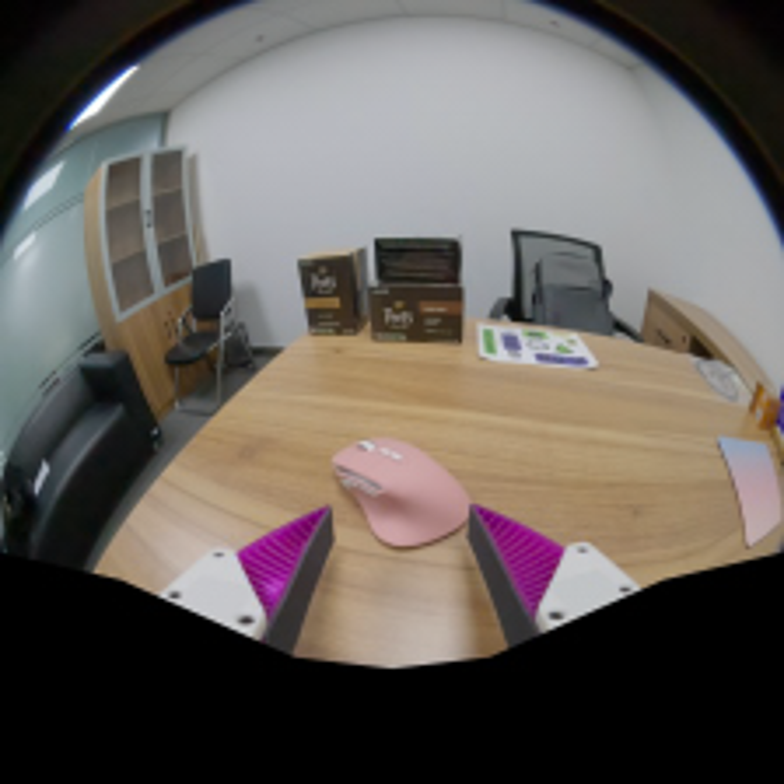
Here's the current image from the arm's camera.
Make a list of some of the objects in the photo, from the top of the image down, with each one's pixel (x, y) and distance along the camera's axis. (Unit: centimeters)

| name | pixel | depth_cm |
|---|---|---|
| black chair | [558, 278] | 95.8 |
| black chair | [211, 281] | 165.5 |
| brown coffee box | [334, 285] | 48.9 |
| brown coffee box | [400, 313] | 47.1 |
| pink computer mouse | [404, 495] | 21.2 |

